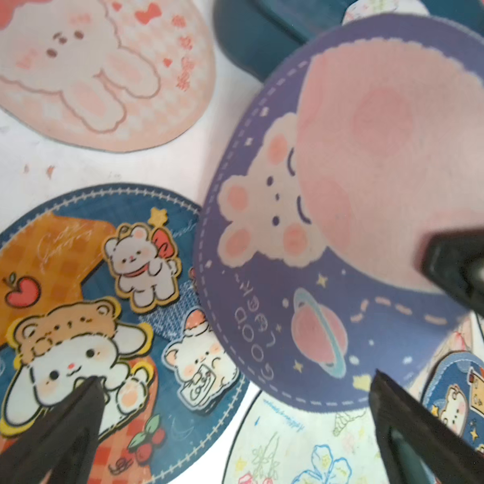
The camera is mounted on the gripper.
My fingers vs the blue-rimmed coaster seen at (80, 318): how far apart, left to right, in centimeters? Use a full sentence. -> Relative to the jaws, the side-to-side position of the blue-rimmed coaster seen at (80, 318) is 9.2 centimeters to the left.
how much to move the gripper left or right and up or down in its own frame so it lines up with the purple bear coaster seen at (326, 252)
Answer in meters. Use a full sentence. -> To line the gripper up with the purple bear coaster seen at (326, 252) in its own frame, it should move 0.044 meters to the right and 0.025 meters up.
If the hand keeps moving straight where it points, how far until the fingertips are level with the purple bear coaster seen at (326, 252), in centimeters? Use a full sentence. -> The approach-axis offset between the TCP and the purple bear coaster seen at (326, 252) is 4.9 centimeters.
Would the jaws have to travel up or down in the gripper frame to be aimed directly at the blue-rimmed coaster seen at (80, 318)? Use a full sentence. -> In the gripper's frame, pointing straight at the blue-rimmed coaster seen at (80, 318) requires the gripper to move down.
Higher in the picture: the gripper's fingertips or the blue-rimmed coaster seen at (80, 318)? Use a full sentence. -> In the picture, the blue-rimmed coaster seen at (80, 318) appears higher than the gripper's fingertips.
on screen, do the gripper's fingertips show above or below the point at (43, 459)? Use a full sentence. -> The gripper's fingertips appear above the point at (43, 459) in the shot.
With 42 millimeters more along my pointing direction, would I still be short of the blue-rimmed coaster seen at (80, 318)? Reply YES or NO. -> YES
